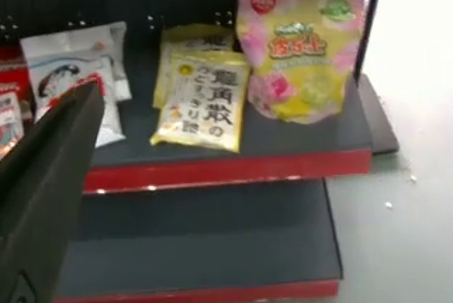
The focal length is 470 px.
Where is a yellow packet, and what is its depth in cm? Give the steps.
Pixel: (201, 117)
Edges: (166, 94), (243, 104)
Apparent size = √((243 - 166)² + (104 - 94)²) = 78 px
Real size ≈ 12.0 cm
Distance = focal length · real size / apparent size = 470 · 12.0 / 78 = 72.3 cm
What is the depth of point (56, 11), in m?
0.816
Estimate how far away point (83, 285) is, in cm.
97.9
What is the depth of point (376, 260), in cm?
107.6
